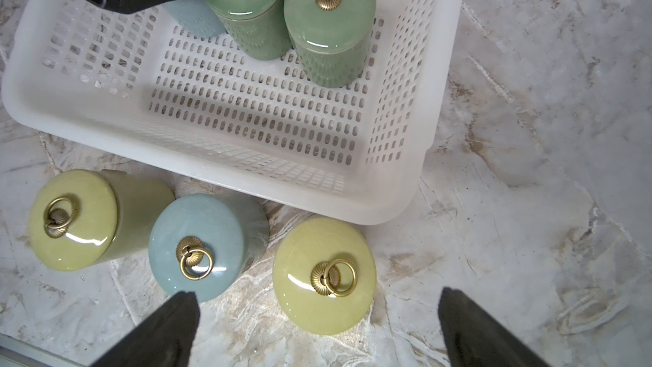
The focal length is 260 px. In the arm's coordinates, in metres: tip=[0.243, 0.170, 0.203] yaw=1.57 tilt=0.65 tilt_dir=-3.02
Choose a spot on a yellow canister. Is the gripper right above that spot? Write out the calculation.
Yellow canister: at (324, 247)
Spot straight below the gripper: (332, 257)
Offset right in the picture ≈ -0.007 m
Offset up in the picture ≈ 0.006 m
Picture right, in the arm's axes = (cos(yaw), sin(yaw)) = (cos(1.57), sin(1.57)) = (0.001, 1.000)
Picture up, in the arm's axes = (-sin(yaw), cos(yaw)) = (-1.000, 0.001)
Move = offset right × picture right + offset up × picture up = -0.007 × (0.001, 1.000) + 0.006 × (-1.000, 0.001) = (-0.006, -0.007) m
Target = tip + move = (0.243, 0.170) + (-0.006, -0.007) = (0.237, 0.163) m
Distance to move = √((-0.006)² + (-0.007)²) = 0.009 m
Lined up (within 0.02 m)? 0.009 < 0.02, so yes
